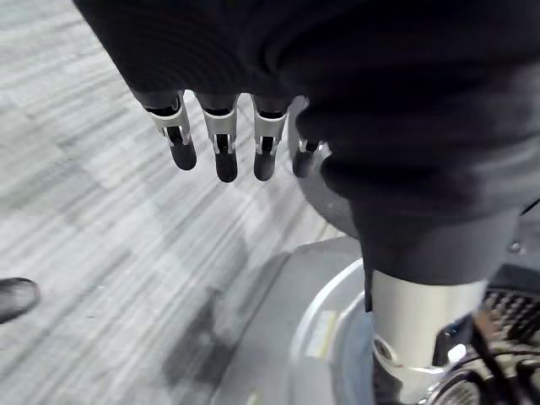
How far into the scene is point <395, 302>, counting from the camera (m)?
0.087 m

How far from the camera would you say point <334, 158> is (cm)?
7.1 cm

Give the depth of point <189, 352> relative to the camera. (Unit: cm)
51.1 cm

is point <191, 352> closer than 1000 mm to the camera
yes

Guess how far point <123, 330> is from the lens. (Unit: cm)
46.5 cm

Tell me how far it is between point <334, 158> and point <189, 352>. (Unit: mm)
564 mm

